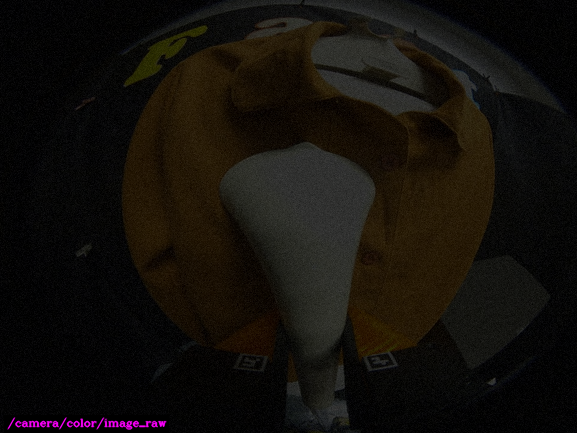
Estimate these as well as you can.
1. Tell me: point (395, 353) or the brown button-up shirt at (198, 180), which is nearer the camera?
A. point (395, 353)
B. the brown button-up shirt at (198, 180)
A.
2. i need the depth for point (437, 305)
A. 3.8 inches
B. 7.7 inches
B.
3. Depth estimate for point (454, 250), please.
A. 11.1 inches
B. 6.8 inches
B.
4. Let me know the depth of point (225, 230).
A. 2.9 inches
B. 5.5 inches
B.
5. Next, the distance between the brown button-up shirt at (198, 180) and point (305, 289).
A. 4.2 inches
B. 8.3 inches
A.
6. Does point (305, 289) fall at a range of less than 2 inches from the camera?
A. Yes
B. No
B.
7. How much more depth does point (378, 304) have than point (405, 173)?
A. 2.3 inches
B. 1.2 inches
A.
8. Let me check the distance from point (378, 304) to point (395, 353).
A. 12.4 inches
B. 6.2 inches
B.
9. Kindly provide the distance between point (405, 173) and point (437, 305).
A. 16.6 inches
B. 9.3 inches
B.
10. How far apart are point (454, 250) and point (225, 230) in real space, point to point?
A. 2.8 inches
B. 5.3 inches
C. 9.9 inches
C.
